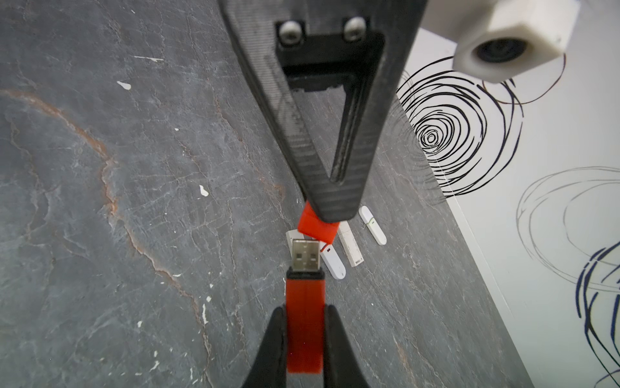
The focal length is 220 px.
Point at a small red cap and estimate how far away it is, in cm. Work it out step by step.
Location: (321, 231)
Edges: (301, 216), (337, 230)
Apparent span = sqrt((337 - 301)**2 + (230 - 216)**2) = 39 px
Real span ~ 1.7 cm
Depth = focal length * real span / apparent span = 220 * 1.7 / 39 = 9.6 cm
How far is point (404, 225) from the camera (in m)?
0.369
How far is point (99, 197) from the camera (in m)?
0.162
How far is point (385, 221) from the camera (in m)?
0.345
